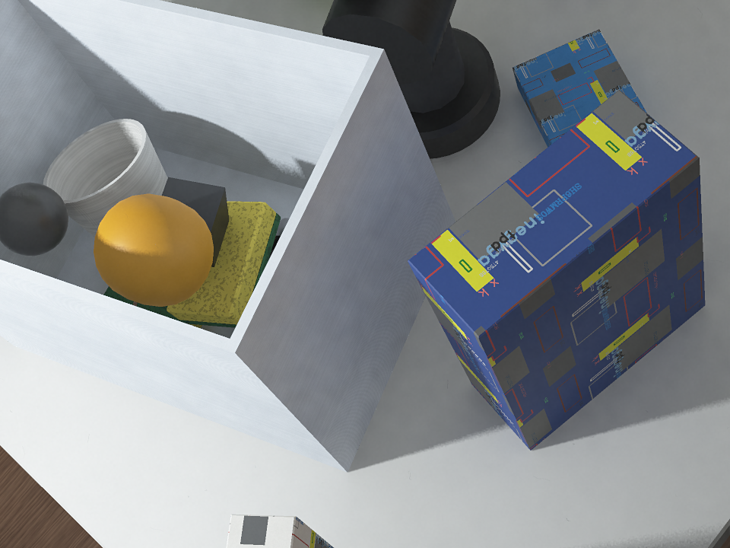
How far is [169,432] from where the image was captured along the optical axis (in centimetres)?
88.1

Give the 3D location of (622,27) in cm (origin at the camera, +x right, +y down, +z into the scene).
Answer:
(19.8, -18.9, 93.1)

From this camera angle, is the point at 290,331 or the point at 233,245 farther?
the point at 233,245

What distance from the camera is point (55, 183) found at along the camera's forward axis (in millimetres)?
884

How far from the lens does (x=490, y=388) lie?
29.69 inches

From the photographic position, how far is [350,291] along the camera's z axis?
754 millimetres

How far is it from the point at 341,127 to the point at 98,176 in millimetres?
294

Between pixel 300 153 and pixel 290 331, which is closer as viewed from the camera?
pixel 290 331

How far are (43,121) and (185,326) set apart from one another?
0.316 meters

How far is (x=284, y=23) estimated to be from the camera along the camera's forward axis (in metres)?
1.021

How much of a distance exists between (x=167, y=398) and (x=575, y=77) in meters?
0.378

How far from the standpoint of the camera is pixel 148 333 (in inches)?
27.19

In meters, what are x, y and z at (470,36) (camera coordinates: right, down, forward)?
(0.080, -0.181, 0.922)

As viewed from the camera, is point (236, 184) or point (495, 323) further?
point (236, 184)

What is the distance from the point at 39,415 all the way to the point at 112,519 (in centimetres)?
10.9

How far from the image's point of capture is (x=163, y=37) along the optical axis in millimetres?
799

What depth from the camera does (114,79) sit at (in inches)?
35.43
